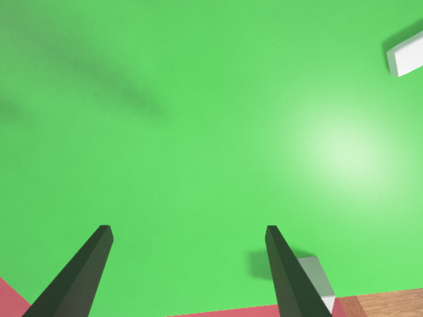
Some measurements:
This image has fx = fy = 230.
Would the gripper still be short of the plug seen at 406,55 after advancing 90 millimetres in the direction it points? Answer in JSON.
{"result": false}

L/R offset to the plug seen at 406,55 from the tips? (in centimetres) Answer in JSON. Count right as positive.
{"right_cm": 14.0}

